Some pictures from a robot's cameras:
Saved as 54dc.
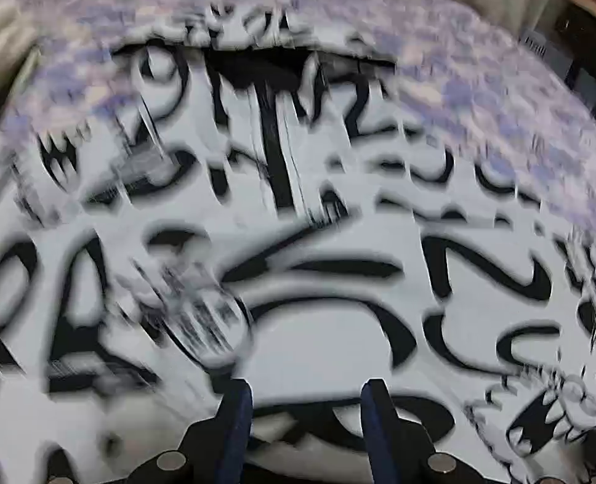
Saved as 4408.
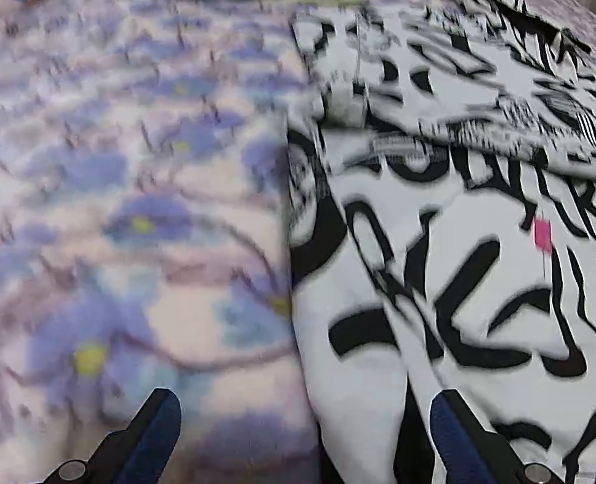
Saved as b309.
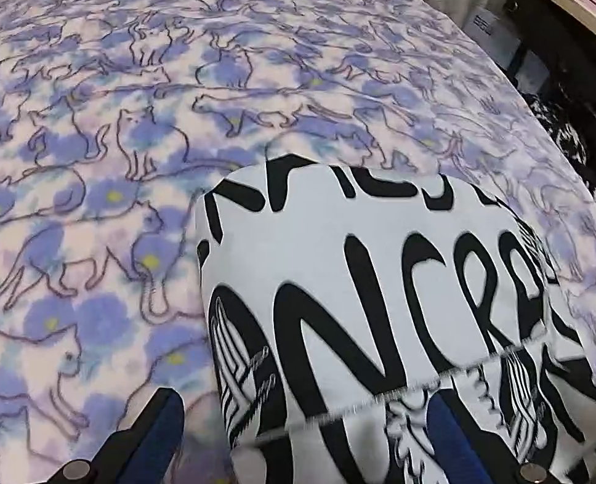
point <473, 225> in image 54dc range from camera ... 24cm
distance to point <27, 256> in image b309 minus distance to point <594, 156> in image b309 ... -50cm
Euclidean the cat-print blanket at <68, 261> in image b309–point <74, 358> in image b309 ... 9cm
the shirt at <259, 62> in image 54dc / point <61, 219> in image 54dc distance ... 22cm
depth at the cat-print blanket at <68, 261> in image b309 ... 28cm
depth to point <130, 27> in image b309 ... 48cm
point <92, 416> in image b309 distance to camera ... 21cm
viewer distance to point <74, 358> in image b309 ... 23cm
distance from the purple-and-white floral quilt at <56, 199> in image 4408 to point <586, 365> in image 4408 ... 34cm
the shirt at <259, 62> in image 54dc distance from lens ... 32cm
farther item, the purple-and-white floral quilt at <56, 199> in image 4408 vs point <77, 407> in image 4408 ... the purple-and-white floral quilt at <56, 199> in image 4408
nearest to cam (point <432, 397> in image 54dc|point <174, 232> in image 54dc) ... point <432, 397> in image 54dc
